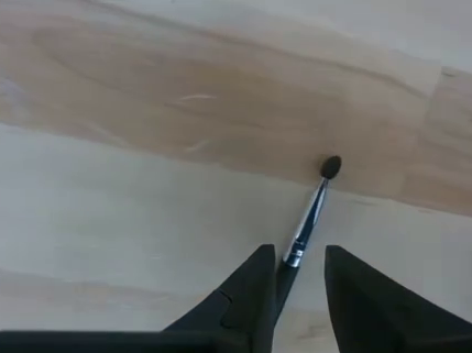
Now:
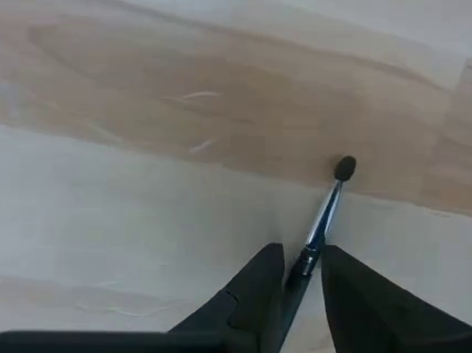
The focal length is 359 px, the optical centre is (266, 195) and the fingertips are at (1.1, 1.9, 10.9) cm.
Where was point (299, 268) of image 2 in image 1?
[288, 261]
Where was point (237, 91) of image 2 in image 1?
[231, 96]
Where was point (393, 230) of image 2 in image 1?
[375, 224]
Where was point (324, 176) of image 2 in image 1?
[311, 174]
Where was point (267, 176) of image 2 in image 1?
[260, 175]
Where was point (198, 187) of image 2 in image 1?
[195, 185]
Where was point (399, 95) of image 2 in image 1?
[381, 100]
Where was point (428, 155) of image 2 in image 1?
[408, 155]
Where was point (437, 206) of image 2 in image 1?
[416, 202]
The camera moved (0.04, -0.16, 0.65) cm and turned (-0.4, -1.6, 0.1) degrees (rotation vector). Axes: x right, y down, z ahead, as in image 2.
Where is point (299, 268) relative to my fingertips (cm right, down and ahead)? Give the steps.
Match in image 1: (288, 261)
Lens distortion: small
Corrected for the turn = (288, 261) rotated by (0.4, 1.6, -0.1) degrees = (298, 259)
Disparity in y = 259 - 268 = -9 px, too small to triangulate
Estimated depth: about 10.6 cm
Right of the camera = (x - centre x) * depth / focal length = (299 - 266) * 10.6 / 359 = 1.0 cm
Down from the camera = (y - centre y) * depth / focal length = (268 - 195) * 10.6 / 359 = 2.2 cm
From the fingertips = (right, down, depth) - fingertips = (1.0, 2.2, 10.6) - (1.1, 1.9, 10.9) = (-0.1, 0.3, -0.3) cm
If I closed now, would that point be between the fingertips? yes
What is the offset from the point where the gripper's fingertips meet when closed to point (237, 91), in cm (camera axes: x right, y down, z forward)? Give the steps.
Match in image 1: (231, 96)
Lens distortion: small
Corrected for the turn = (231, 96) rotated by (0.4, 1.6, -0.1) degrees = (241, 94)
Disparity in x = 241 - 237 = 4 px, too small to triangulate
Estimated depth: about 8.9 cm
Right of the camera = (x - centre x) * depth / focal length = (237 - 266) * 8.9 / 359 = -0.7 cm
Down from the camera = (y - centre y) * depth / focal length = (91 - 195) * 8.9 / 359 = -2.6 cm
From the fingertips = (right, down, depth) - fingertips = (-0.7, -2.6, 8.9) - (1.1, 1.9, 10.9) = (-1.8, -4.5, -2.0) cm
If I closed now, would that point be between the fingertips? no
